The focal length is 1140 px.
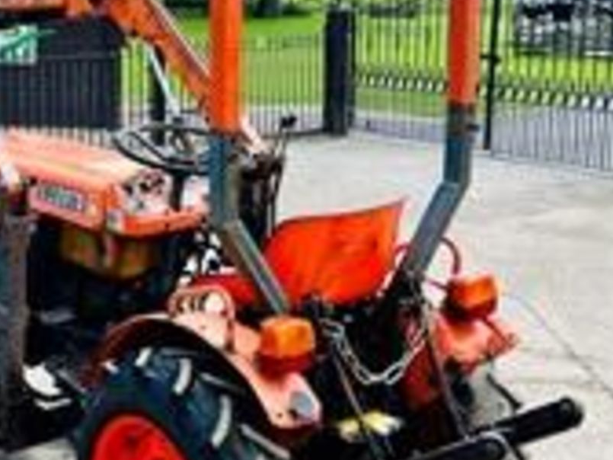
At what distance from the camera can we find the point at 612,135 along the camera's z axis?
12.6 m

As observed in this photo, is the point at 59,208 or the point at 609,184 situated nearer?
the point at 59,208

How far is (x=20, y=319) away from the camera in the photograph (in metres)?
3.47

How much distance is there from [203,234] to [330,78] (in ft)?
30.8

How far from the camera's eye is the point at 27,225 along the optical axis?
11.0 ft

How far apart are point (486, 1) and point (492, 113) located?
1.78m

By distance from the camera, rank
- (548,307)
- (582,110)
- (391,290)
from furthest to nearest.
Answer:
(582,110)
(548,307)
(391,290)

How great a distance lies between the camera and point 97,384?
327cm

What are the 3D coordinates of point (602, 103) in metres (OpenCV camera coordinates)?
(2.93, -1.27, 11.72)

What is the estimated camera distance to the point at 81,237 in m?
3.73

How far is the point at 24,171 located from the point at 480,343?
159 cm

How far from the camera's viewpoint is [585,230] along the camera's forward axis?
8438 millimetres

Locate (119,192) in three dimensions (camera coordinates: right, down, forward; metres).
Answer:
(-0.56, -0.11, 3.39)

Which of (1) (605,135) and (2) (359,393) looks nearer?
(2) (359,393)

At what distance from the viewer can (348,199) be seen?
938 cm

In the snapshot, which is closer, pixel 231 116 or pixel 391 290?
pixel 231 116

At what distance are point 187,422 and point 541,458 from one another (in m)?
2.08

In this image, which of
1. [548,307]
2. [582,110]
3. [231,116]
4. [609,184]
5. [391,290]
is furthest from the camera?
[582,110]

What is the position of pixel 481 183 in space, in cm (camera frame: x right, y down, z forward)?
(150, -41, 1011)

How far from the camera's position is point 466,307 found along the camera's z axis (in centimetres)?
342

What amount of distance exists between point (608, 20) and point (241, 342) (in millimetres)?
10494

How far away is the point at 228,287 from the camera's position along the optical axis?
3099mm

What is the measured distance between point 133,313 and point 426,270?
40.3 inches
